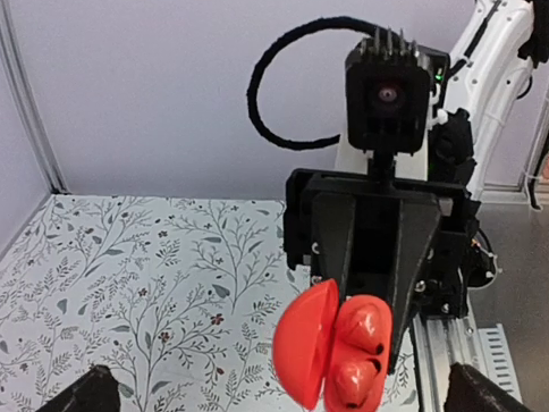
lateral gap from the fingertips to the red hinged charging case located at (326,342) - 1.5 cm to the right
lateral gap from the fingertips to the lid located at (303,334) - 0.7 cm to the right
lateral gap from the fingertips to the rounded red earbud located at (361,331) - 2.7 cm to the right
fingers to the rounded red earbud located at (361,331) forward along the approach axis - 3.1 cm
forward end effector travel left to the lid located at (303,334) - 2.7 cm
